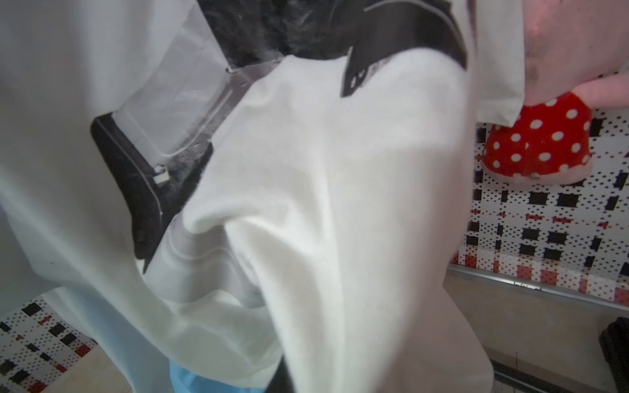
Can you measure pixel <151, 198> to pixel <288, 149> in cm? Just the number.
Answer:
8.2
What is the distance between the camera and pixel <151, 198> in cm? Just the number.
Answer:
11.6
Can you measure pixel <355, 111> to pixel <283, 140> in cm? Just the number.
Answer:
3.6
Find the depth of pixel <501, 196>. (in cm) Just the number.
Answer:
36.1
